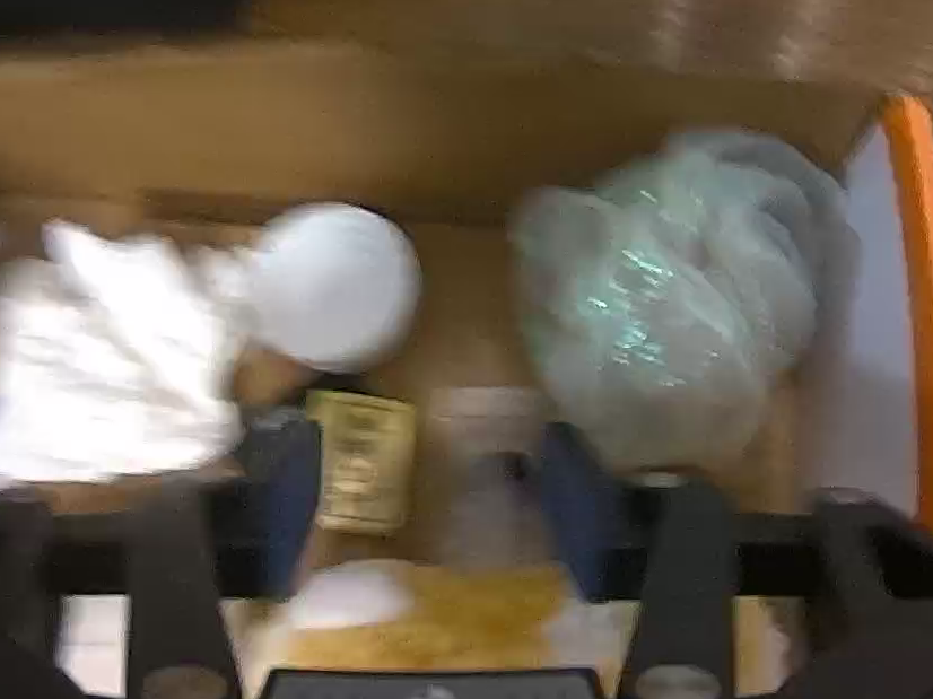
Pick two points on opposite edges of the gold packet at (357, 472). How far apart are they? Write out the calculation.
True size ~ 3.4 cm
Endpoints: (354, 535), (361, 390)
Size in pixels = sqrt((361 - 354)**2 + (535 - 390)**2) = 145 px
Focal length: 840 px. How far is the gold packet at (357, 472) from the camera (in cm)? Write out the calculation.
Distance from the camera = focal length * true size / size in pixels = 840 * 3.4 / 145 = 19.7 cm
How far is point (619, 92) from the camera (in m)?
0.160
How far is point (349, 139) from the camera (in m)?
0.191
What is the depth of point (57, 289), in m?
0.196
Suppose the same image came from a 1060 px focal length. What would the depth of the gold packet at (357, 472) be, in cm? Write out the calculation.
Distance from the camera = focal length * true size / size in pixels = 1060 * 3.4 / 145 = 24.9 cm
